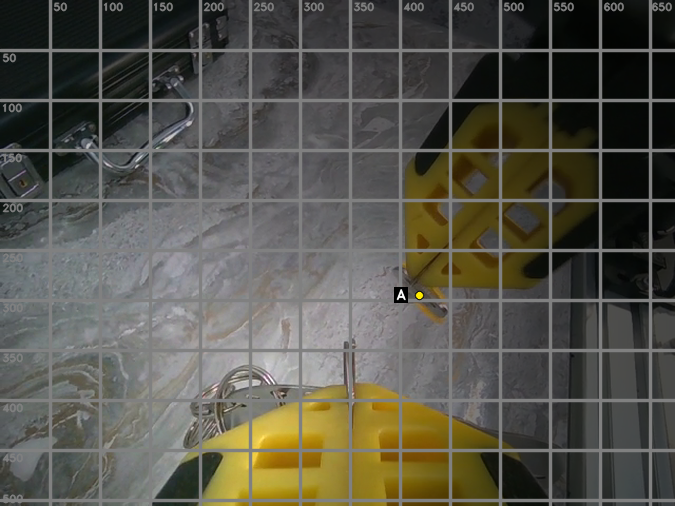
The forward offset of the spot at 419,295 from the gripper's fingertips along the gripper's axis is 5.1 cm.
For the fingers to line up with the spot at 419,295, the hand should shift 2.4 cm to the right.
